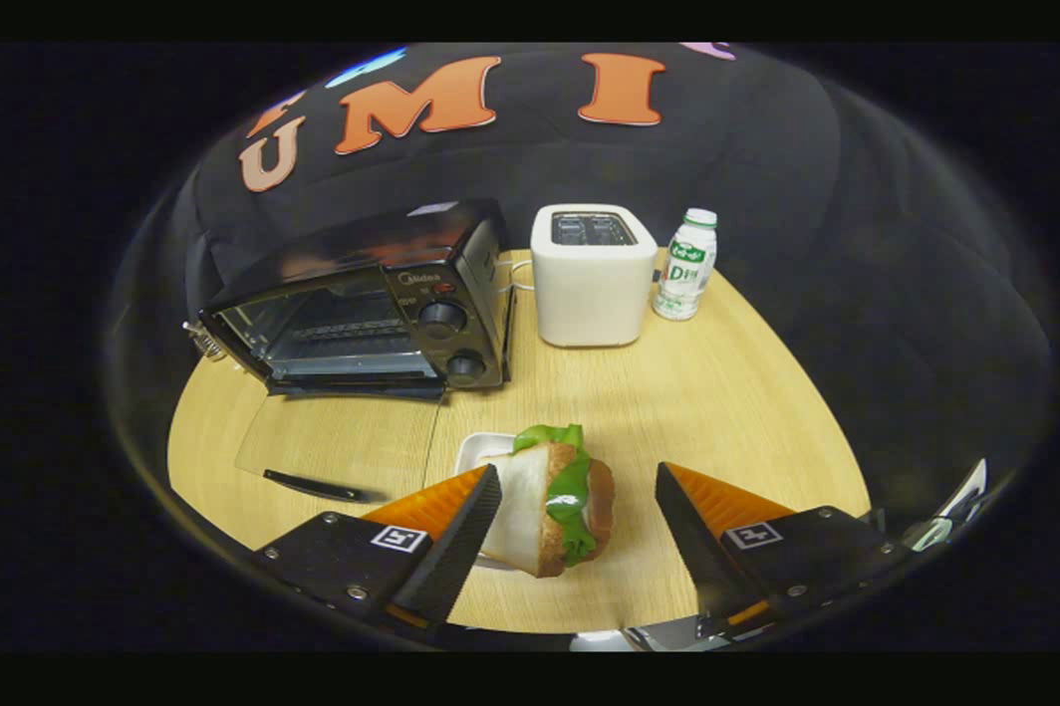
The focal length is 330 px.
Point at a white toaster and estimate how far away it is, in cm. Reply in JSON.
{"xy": [594, 249], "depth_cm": 29.2}
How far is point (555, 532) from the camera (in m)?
0.127
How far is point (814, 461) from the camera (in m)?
0.280
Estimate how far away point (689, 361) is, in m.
0.387
